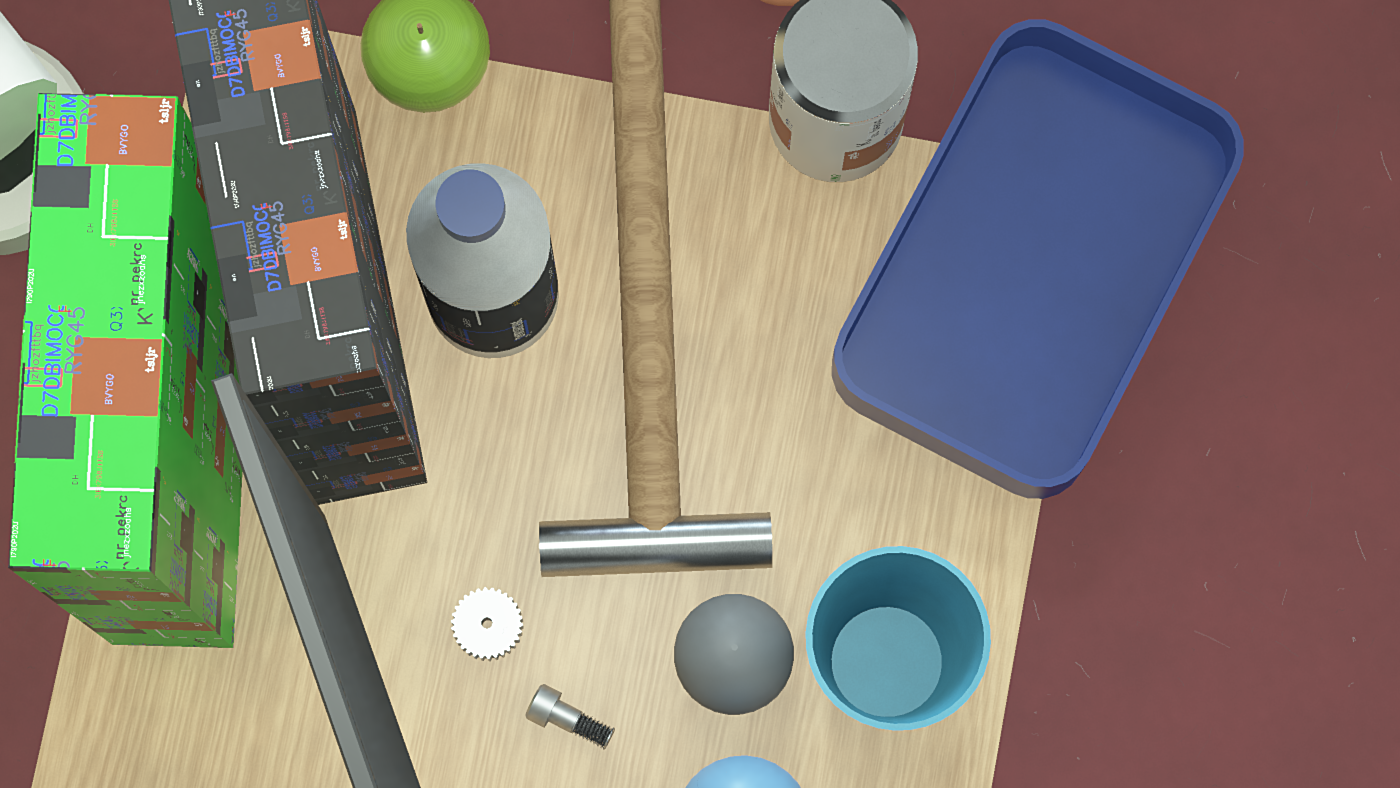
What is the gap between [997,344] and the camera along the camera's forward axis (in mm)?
1764

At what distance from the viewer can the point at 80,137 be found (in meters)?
1.50

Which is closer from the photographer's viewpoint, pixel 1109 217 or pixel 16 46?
pixel 16 46

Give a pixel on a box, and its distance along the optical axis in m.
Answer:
(125, 380), 1.486 m

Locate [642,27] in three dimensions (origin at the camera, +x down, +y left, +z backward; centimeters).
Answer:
(-17.8, 2.8, -176.9)

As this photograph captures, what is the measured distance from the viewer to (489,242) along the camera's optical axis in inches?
63.23

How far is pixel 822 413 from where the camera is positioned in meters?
1.76

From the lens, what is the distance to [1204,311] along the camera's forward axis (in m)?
1.77

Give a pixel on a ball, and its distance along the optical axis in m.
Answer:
[733,654], 1.682 m

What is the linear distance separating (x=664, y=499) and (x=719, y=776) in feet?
0.46

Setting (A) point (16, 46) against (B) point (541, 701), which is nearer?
(A) point (16, 46)

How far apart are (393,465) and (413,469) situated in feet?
0.07

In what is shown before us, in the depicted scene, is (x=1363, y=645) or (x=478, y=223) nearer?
(x=478, y=223)

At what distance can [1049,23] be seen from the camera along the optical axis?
1759 millimetres

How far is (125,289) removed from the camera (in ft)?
4.90

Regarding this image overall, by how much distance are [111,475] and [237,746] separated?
0.29 metres

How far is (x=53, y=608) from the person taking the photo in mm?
1743

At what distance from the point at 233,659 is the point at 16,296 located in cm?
20.8

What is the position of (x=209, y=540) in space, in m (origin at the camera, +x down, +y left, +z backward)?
(0.066, 0.221, -1.643)
